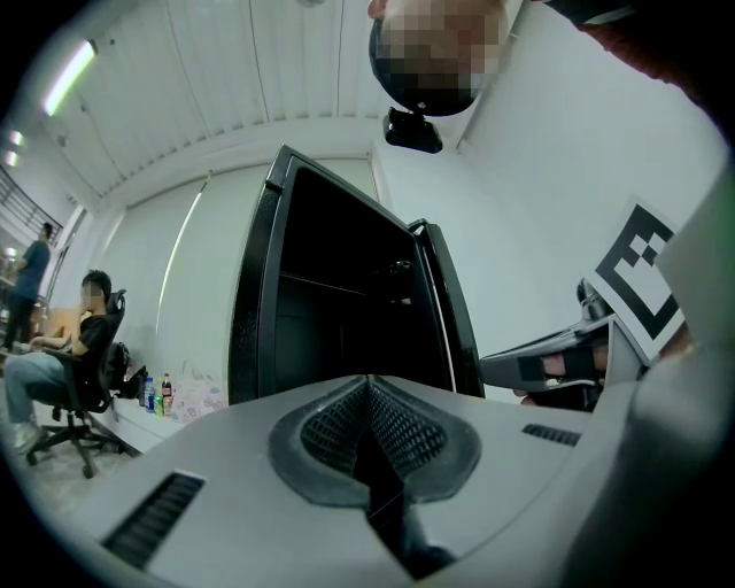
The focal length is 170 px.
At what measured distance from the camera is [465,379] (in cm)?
29.2

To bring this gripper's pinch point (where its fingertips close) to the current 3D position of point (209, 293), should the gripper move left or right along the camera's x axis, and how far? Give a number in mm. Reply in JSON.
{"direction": "left", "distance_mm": 1140}

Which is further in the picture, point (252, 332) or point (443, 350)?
point (443, 350)

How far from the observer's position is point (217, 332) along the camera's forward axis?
911 mm

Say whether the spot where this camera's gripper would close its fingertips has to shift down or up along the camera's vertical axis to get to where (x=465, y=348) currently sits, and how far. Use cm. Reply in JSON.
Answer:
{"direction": "down", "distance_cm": 5.7}

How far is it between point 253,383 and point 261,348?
3.0cm

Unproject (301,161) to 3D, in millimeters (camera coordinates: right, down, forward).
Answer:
(-108, -217, 231)

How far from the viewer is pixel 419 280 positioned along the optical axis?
0.386m

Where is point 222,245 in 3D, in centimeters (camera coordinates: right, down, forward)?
(-116.8, -39.2, 111.9)

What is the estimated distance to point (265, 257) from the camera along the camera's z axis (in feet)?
0.487

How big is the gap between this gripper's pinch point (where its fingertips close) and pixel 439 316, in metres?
0.282

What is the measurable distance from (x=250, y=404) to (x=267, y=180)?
22.9 centimetres

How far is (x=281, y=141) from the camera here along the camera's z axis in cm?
146.8

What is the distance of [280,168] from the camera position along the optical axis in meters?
0.194

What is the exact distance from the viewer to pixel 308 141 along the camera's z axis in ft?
5.157

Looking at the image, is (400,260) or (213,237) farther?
(213,237)

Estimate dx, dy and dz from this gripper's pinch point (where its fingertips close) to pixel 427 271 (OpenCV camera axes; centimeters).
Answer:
(13.1, -10.5, 27.6)

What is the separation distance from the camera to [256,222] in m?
0.151

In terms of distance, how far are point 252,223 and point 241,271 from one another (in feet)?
0.183

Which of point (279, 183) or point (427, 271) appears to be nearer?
point (279, 183)

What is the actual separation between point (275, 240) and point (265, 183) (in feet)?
0.282

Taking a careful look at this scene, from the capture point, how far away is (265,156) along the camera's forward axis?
61.11 inches

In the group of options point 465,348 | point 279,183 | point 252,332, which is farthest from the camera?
point 465,348

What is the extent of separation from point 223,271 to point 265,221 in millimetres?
1314

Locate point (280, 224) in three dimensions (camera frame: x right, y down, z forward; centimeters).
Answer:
(-9.5, -7.6, 17.1)

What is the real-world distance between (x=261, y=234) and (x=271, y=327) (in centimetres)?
9.3

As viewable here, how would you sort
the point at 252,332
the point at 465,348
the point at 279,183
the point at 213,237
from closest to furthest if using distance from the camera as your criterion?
the point at 252,332 < the point at 279,183 < the point at 465,348 < the point at 213,237
